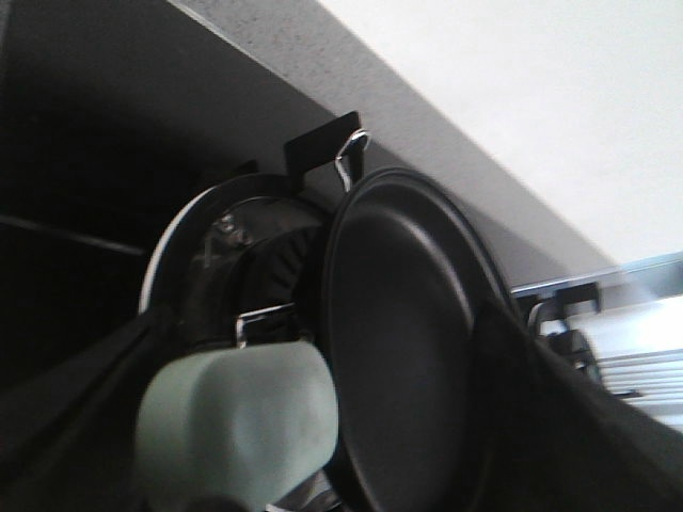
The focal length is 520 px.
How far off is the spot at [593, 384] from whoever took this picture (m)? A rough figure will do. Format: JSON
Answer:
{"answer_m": 0.08}
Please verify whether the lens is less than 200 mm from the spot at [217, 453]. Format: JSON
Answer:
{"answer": true}
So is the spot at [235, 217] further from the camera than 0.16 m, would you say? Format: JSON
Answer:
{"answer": true}
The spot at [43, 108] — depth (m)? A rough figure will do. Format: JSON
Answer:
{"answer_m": 0.21}
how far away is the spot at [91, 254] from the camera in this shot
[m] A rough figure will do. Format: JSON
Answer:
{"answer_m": 0.20}
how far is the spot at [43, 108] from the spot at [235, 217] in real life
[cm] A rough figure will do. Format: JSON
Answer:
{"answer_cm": 9}
